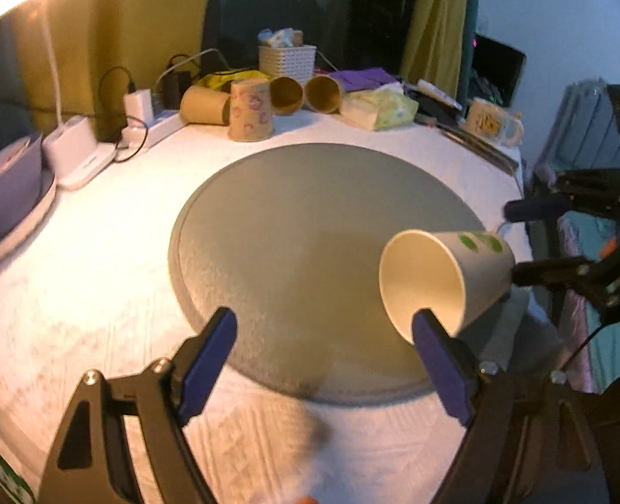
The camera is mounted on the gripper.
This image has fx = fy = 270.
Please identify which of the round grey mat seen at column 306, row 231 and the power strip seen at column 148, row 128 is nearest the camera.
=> the round grey mat
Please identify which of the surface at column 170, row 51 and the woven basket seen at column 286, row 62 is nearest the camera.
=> the surface at column 170, row 51
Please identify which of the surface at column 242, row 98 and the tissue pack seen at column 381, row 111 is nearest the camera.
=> the surface at column 242, row 98
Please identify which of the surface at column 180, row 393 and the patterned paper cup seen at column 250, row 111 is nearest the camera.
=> the surface at column 180, row 393
